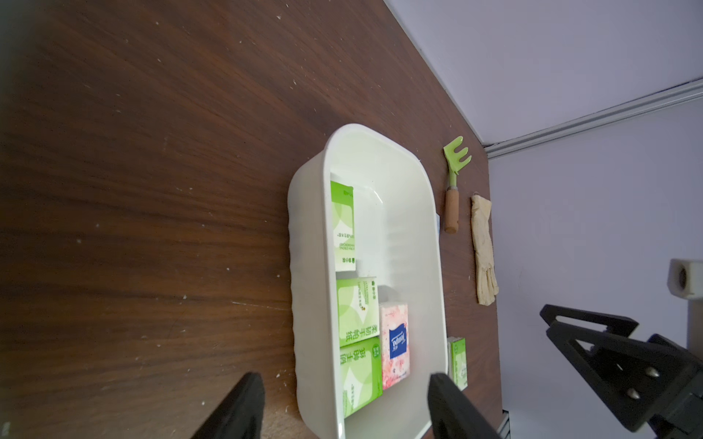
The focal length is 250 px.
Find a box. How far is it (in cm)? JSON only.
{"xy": [342, 192], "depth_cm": 21.9}
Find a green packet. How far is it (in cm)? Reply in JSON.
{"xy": [360, 359], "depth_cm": 21.3}
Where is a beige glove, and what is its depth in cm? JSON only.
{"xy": [487, 284], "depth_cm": 59.8}
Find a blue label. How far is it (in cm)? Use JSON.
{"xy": [399, 334], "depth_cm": 25.7}
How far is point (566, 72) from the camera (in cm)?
51.4
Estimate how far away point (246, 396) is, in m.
0.08
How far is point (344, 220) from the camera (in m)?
0.22
